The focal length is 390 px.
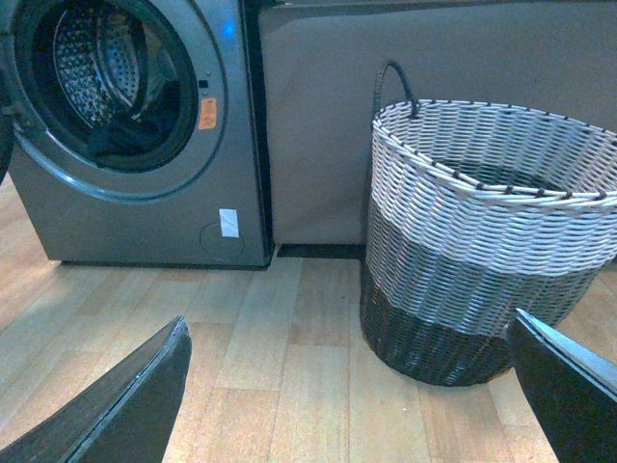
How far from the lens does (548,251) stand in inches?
20.17

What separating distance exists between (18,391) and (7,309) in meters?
0.282

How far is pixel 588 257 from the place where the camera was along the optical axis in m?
0.520

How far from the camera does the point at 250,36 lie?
748 mm

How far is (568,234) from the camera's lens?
499 millimetres

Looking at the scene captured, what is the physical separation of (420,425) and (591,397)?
2.175 ft

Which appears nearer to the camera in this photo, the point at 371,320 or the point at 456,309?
the point at 456,309

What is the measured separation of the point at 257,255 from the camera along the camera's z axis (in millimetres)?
976

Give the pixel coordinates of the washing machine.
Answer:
[125,223]

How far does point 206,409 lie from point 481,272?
521 mm

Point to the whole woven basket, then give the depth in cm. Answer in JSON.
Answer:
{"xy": [482, 241], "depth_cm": 52.7}

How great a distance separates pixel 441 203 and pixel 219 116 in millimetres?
506

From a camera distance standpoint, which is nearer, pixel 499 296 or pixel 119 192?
pixel 499 296

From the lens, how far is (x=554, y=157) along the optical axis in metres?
0.730

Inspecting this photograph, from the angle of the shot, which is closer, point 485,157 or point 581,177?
point 581,177

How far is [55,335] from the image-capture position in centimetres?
85.1

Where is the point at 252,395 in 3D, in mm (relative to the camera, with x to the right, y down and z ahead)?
(-105, 295, 707)

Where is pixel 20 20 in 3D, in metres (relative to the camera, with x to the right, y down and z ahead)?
(-0.562, -0.421, 0.745)

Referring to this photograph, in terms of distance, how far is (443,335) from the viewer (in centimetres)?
63.7
